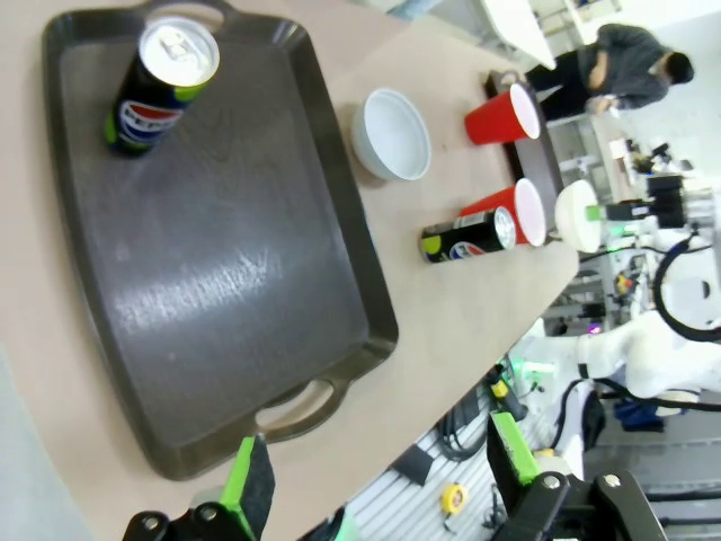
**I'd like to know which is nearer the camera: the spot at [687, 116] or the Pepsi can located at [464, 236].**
Pepsi can located at [464, 236]

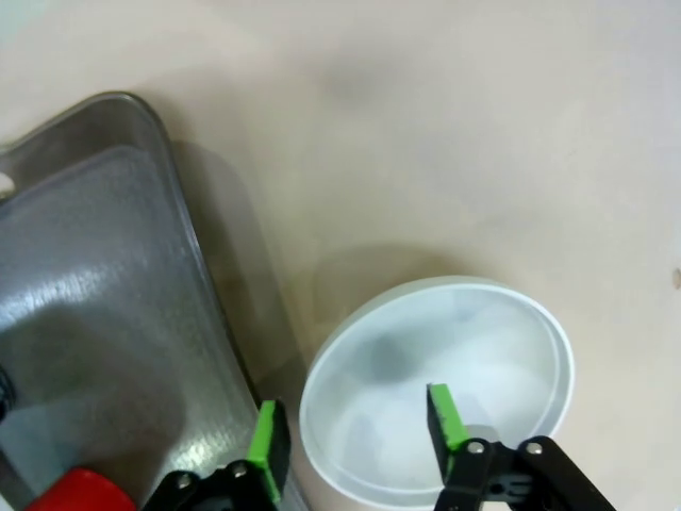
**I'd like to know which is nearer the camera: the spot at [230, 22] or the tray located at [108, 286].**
spot at [230, 22]

